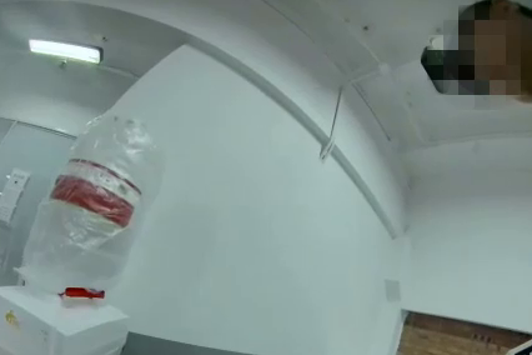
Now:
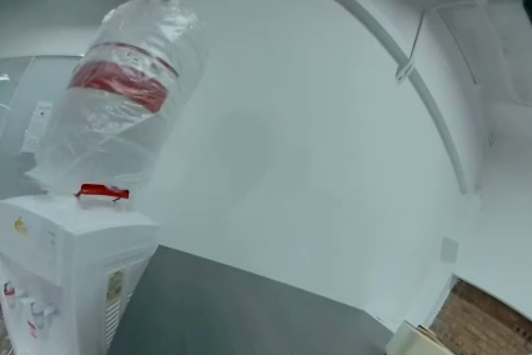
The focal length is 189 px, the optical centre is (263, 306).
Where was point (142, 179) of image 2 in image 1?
[116, 280]
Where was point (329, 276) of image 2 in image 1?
[286, 340]
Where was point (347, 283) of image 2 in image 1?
[305, 342]
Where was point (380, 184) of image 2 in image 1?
[317, 253]
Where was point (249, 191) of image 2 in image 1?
[205, 279]
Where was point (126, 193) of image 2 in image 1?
[102, 293]
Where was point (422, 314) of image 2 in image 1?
[383, 351]
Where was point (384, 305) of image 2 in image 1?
[344, 354]
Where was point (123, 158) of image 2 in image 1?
[99, 265]
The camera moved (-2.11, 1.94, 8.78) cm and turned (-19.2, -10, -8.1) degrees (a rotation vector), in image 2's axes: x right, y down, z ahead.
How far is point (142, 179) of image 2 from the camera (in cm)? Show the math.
Match in image 1: (116, 280)
Lens distortion: too large to triangulate
Depth by eye ≈ 30.9 cm
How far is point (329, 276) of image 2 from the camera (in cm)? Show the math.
Match in image 1: (286, 340)
Lens distortion: small
Corrected for the turn = (286, 340) rotated by (19.2, 10, 8.1) degrees = (320, 282)
Shift in x = 320 - 329 = -9 px, too small to triangulate
Depth by eye ≈ 82.8 cm
